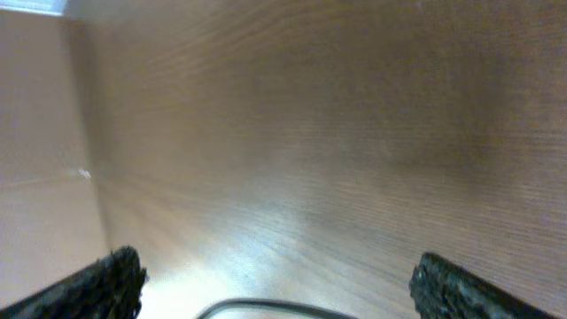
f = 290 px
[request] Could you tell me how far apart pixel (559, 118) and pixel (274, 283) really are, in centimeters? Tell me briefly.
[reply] Looks like 22.2cm.
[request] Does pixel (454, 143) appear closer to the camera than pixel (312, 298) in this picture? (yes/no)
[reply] Yes
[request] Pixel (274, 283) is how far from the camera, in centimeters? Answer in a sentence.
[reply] The depth is 25.2cm.
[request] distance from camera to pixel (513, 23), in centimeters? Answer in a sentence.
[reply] Pixel (513, 23) sits about 10.8cm away.
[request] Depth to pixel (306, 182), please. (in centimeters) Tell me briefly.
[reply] Looks like 20.3cm.
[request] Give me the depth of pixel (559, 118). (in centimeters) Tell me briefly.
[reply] Somewhere near 10.4cm.
